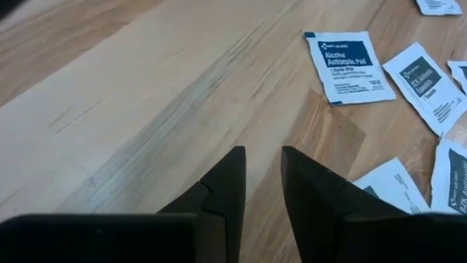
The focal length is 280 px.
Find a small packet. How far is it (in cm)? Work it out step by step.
Location: (439, 101)
Edges: (399, 54), (456, 122)
Size in pixels = sqrt((456 - 399)**2 + (122 - 54)**2) = 89 px
Physical size ~ 5.7 cm
Distance from the camera = focal length * physical size / size in pixels = 280 * 5.7 / 89 = 17.9 cm
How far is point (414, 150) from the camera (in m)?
0.157
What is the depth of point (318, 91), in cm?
15.4
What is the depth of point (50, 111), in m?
0.108
